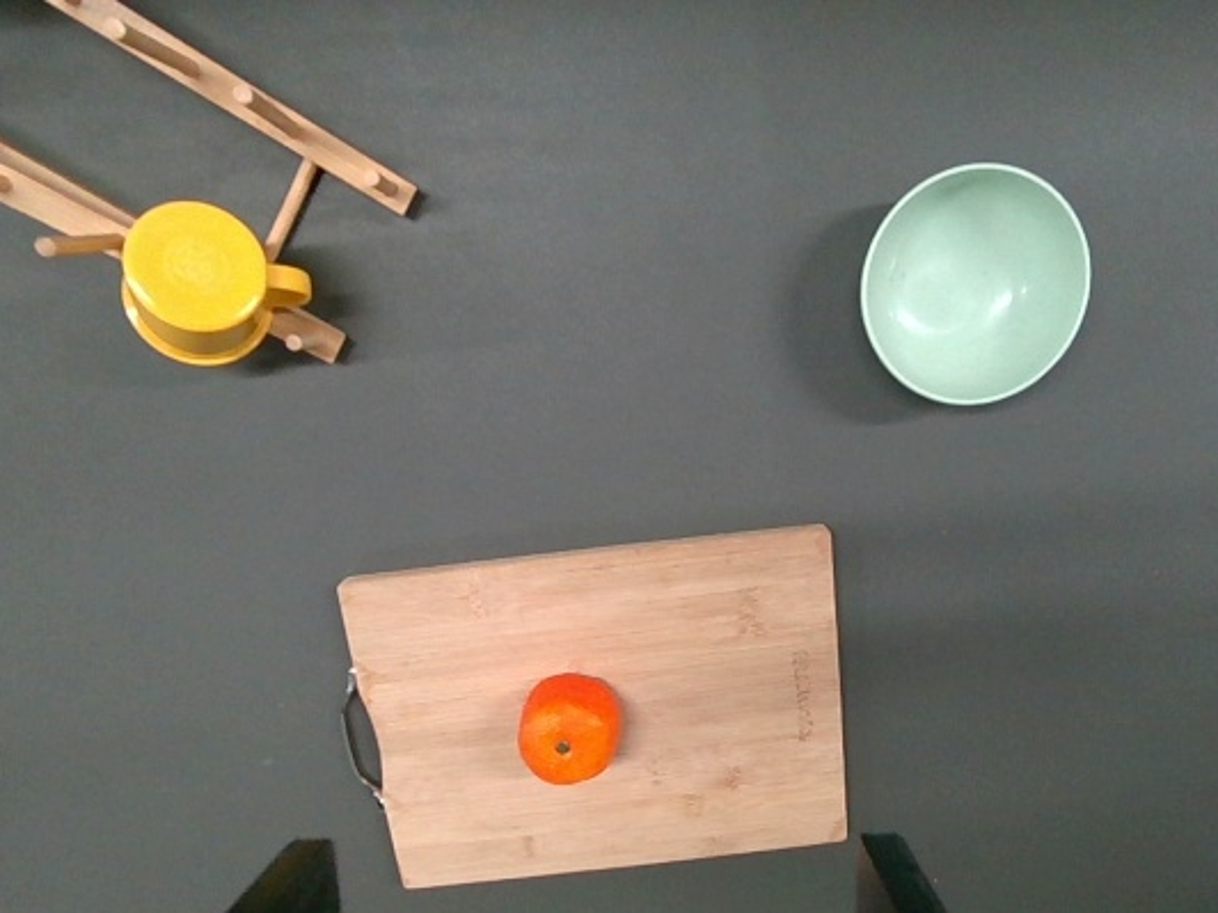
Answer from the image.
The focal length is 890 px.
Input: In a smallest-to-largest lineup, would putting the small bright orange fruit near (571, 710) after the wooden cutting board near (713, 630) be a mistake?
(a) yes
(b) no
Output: (a) yes
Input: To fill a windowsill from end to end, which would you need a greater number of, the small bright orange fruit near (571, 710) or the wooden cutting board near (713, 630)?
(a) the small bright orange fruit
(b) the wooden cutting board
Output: (a) the small bright orange fruit
